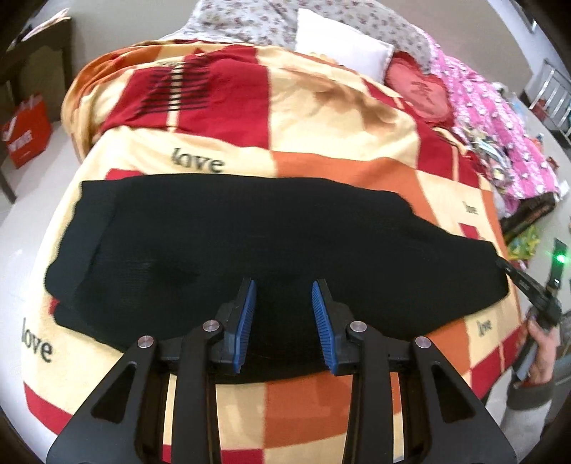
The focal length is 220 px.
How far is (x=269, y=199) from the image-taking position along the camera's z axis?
16.9 cm

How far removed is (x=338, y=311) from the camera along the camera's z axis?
0.288 feet

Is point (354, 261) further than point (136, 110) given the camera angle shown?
No

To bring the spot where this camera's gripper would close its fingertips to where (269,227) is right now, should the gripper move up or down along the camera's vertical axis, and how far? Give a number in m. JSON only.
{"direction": "up", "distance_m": 0.039}

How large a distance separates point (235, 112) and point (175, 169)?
11.9 centimetres

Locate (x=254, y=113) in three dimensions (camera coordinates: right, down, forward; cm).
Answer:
(-3.6, -15.6, 25.3)

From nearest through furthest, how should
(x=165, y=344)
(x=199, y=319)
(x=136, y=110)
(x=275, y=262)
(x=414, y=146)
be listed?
(x=165, y=344)
(x=199, y=319)
(x=275, y=262)
(x=136, y=110)
(x=414, y=146)

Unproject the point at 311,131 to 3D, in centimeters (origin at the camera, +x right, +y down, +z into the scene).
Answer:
(3.8, -13.5, 26.7)

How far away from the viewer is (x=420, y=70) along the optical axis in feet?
2.22

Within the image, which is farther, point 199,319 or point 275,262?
point 275,262

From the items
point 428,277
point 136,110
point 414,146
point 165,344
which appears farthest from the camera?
point 414,146

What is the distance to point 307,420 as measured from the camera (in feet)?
0.38

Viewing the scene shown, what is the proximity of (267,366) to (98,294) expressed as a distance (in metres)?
0.12

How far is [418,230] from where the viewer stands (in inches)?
8.21

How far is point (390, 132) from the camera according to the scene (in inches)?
11.33

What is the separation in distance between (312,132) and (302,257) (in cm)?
18.9

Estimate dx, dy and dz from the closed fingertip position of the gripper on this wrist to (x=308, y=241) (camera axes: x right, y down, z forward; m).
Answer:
(0.020, -0.029, 0.033)

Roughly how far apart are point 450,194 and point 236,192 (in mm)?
400

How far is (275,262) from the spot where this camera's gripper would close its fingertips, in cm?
2.3

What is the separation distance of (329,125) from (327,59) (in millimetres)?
490

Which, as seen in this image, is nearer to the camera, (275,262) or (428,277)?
(275,262)

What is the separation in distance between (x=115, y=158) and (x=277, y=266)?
209 mm

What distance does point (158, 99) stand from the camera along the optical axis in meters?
0.22

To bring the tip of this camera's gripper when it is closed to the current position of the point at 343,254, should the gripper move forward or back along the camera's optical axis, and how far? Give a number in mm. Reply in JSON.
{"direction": "forward", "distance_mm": 36}

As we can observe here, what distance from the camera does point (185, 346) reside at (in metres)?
0.06

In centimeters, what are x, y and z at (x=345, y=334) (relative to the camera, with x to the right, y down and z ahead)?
(2.4, 3.8, 7.4)

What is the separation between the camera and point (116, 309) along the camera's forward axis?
9.9cm
